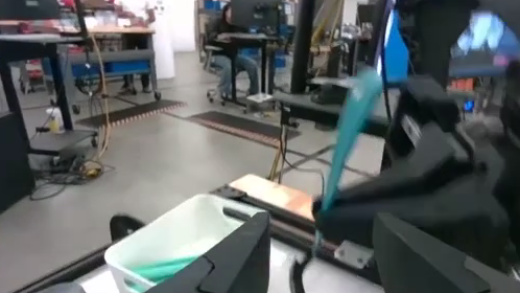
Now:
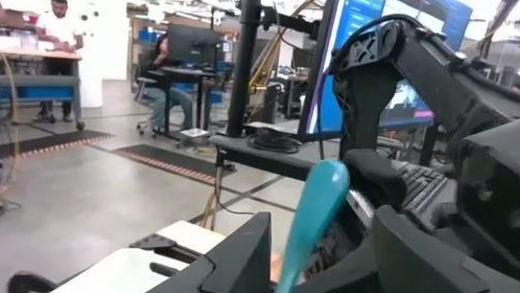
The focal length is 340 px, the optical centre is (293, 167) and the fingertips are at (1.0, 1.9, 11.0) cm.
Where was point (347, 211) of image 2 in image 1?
[399, 134]
